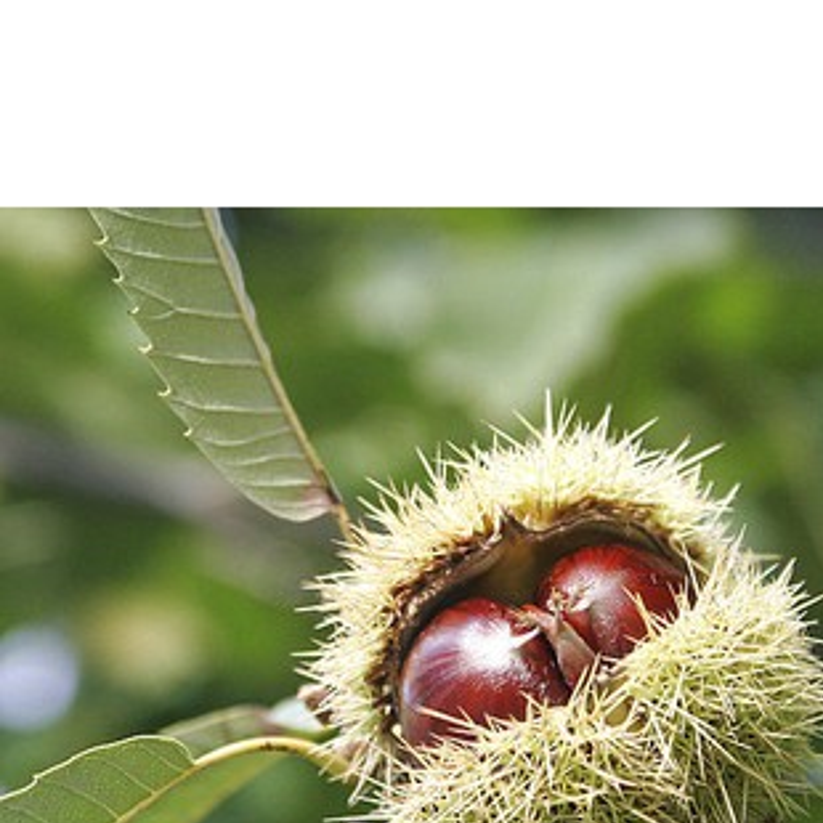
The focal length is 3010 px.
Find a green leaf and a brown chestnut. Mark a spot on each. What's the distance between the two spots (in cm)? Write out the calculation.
Green leaf: at (216, 357), depth: about 48.8 cm
Brown chestnut: at (473, 673), depth: about 45.2 cm
Difference across the image: about 6.7 cm
Depth difference = 48.8 - 45.2 = 3.6 cm
Distance = sqrt(difference across the image^2 + depth difference^2) = sqrt(6.7^2 + 3.6^2) = 7.6 cm
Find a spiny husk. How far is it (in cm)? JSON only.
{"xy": [625, 736], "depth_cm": 43.8}
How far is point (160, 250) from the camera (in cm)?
48.9
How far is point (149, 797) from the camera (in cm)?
47.9
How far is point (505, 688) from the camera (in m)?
0.451
